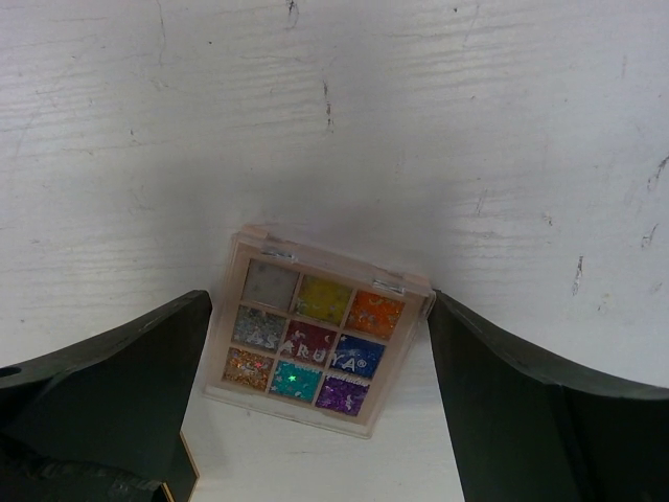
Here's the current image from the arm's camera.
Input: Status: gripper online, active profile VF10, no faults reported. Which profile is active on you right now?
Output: Profile VF10
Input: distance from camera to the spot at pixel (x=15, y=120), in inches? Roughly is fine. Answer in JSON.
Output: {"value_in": 5}
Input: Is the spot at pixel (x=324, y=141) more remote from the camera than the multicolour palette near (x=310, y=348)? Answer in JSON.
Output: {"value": false}
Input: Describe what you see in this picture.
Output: Two dark gripper fingers are on either side of a small palette with nine colourful glittery compartments, lying on a scuffed white surface.
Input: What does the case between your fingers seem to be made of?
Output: It seems to be made of plastic, with a clear lid.
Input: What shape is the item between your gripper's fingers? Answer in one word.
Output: Square
